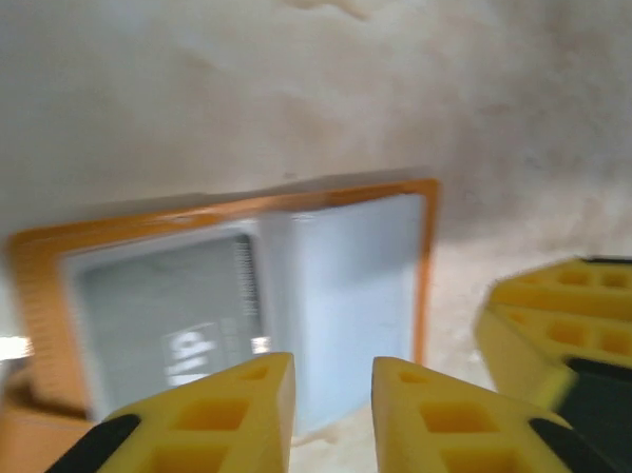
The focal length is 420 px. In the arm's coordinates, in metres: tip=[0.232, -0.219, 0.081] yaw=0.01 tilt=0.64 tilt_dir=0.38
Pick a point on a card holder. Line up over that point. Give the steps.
Card holder: at (348, 273)
Going straight down, the gripper lands at: (233, 290)
Error right in the picture ≈ 0.047 m
Error up in the picture ≈ -0.003 m
Picture right, in the arm's axes = (cos(yaw), sin(yaw)) = (cos(0.01), sin(0.01)) = (1.000, 0.010)
Picture up, in the arm's axes = (-sin(yaw), cos(yaw)) = (-0.010, 1.000)
Move = error right · picture right + error up · picture up = 0.047 · (1.000, 0.010) + (-0.003) · (-0.010, 1.000) = (0.047, -0.003) m
Target = tip + move = (0.232, -0.219) + (0.047, -0.003) = (0.279, -0.222) m
Distance to move = √(0.047² + (-0.003)²) = 0.047 m
Lined up before the move (within 0.02 m)? 0.047 ≥ 0.02, so no
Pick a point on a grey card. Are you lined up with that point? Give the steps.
Grey card: at (159, 316)
Going straight down, the gripper lands at: (233, 290)
Error right in the picture ≈ -0.024 m
Error up in the picture ≈ -0.004 m
Picture right, in the arm's axes = (cos(yaw), sin(yaw)) = (cos(0.01), sin(0.01)) = (1.000, 0.010)
Picture up, in the arm's axes = (-sin(yaw), cos(yaw)) = (-0.010, 1.000)
Move = error right · picture right + error up · picture up = -0.024 · (1.000, 0.010) + (-0.004) · (-0.010, 1.000) = (-0.024, -0.004) m
Target = tip + move = (0.232, -0.219) + (-0.024, -0.004) = (0.208, -0.223) m
Distance to move = √((-0.024)² + (-0.004)²) = 0.024 m
Lined up (within 0.02 m)? 0.024 ≥ 0.02, so no
